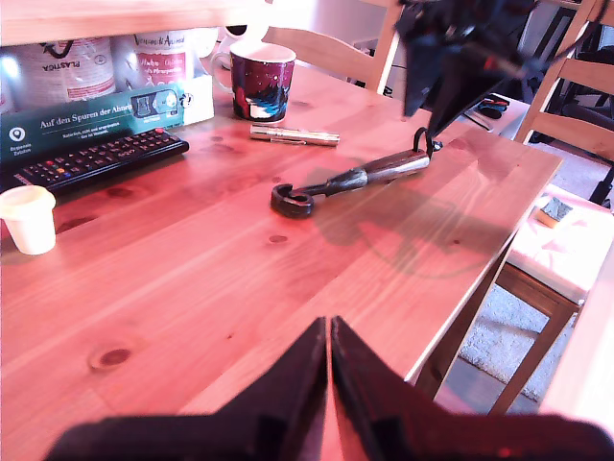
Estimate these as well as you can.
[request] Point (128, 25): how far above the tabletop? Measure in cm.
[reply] 13.0
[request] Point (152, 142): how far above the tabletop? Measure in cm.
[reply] 2.0
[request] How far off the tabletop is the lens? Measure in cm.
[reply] 22.7
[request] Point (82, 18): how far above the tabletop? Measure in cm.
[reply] 13.8
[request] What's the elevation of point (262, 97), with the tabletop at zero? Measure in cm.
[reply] 3.5
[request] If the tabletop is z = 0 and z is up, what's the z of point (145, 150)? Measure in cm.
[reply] 2.0
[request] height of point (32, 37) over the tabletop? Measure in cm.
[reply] 12.8
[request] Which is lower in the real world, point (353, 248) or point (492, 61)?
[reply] point (353, 248)
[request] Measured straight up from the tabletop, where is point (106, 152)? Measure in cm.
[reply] 2.0
